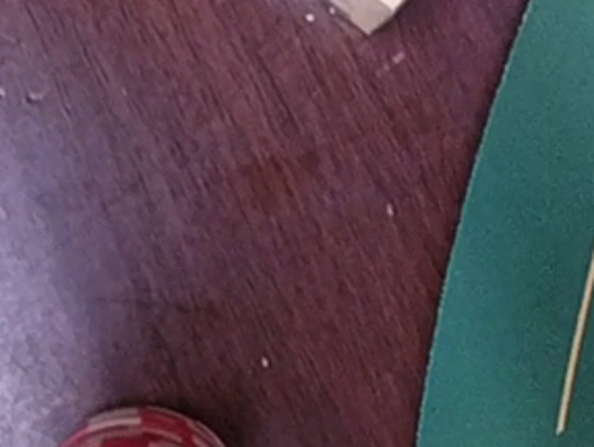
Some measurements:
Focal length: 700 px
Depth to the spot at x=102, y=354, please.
140 mm
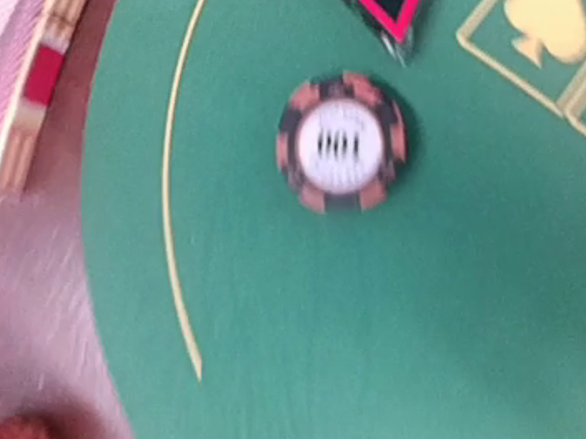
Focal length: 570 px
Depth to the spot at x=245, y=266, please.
188 mm
